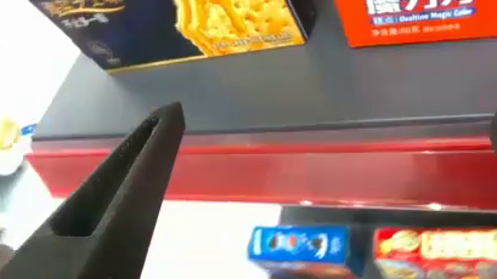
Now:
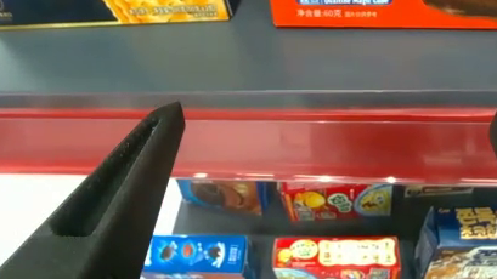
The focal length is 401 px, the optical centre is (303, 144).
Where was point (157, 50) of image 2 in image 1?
[239, 82]
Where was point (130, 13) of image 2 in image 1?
[214, 48]
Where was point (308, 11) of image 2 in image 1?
[383, 30]
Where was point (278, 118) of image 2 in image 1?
[354, 150]
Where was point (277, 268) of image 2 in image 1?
[379, 259]
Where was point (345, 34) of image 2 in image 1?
[425, 49]
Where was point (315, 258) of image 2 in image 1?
[417, 251]
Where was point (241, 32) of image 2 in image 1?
[318, 54]
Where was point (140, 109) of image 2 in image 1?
[227, 143]
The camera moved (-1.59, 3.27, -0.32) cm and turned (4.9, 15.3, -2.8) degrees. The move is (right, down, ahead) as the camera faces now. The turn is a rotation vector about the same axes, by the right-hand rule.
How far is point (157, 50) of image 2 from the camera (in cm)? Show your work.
In image 1: (239, 82)
Lens distortion: small
With the camera's turn undone = (239, 82) rotated by (-4.9, -15.3, 2.8) degrees = (125, 107)
Parallax in y = 107 − 50 = 57 px
Pixels from centre = 107 − 144 = -37 px
Depth = (focal length × move down − pixels from centre × move ahead) / parallax = (401 × 3.27 − (-37) × (-0.32)) / 57 = (1311.27 − 11.84) / 57 = 1299.43 / 57 = 22.8 cm
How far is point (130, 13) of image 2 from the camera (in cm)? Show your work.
In image 1: (214, 48)
Lens distortion: small
With the camera's turn undone = (214, 48) rotated by (-4.9, -15.3, 2.8) degrees = (99, 69)
Parallax in y = 69 − 13 = 56 px
Pixels from centre = 69 − 144 = -75 px
Depth = (focal length × move down − pixels from centre × move ahead) / parallax = (401 × 3.27 − (-75) × (-0.32)) / 56 = (1311.27 − 24) / 56 = 1287.27 / 56 = 23.0 cm
